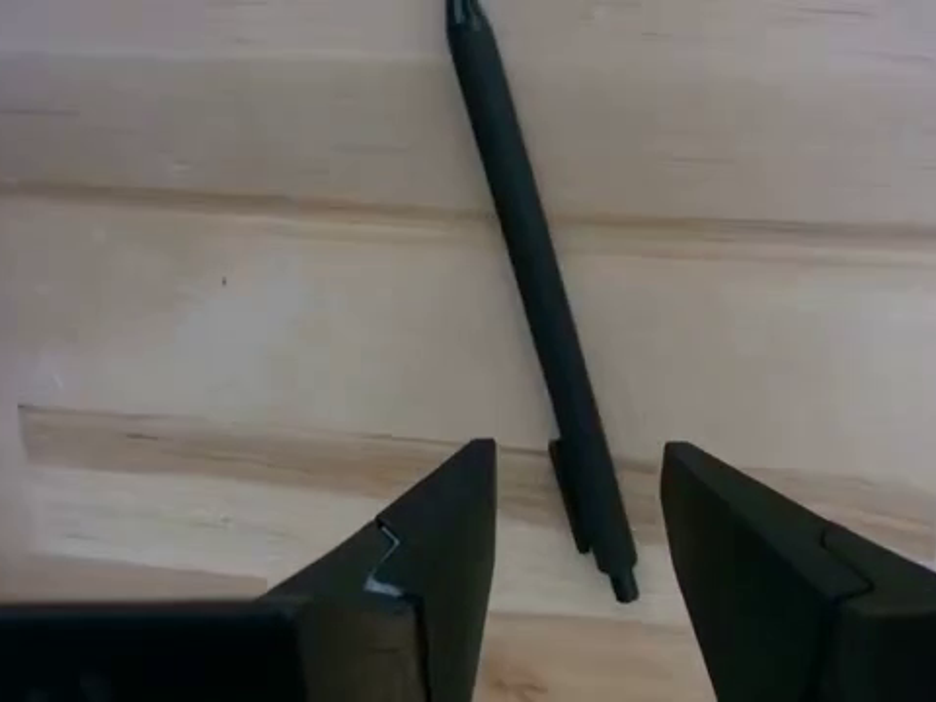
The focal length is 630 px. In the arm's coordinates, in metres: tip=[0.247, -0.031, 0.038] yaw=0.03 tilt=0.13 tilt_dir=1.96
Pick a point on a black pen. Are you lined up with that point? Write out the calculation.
Black pen: at (537, 293)
Spot straight below the gripper: (573, 393)
Offset right in the picture ~ -0.009 m
Offset up in the picture ~ 0.024 m
Picture right, in the arm's axes = (cos(yaw), sin(yaw)) = (cos(0.03), sin(0.03)) = (1.000, 0.030)
Picture up, in the arm's axes = (-sin(yaw), cos(yaw)) = (-0.030, 1.000)
Move = offset right * picture right + offset up * picture up = -0.009 * (1.000, 0.030) + 0.024 * (-0.030, 1.000) = (-0.010, 0.024) m
Goal = tip + move = (0.247, -0.031) + (-0.010, 0.024) = (0.237, -0.007) m
Length of the move = sqrt((-0.010)**2 + 0.024**2) = 0.026 m
Lined up (within 0.02 m)? 0.026 >= 0.02, so no
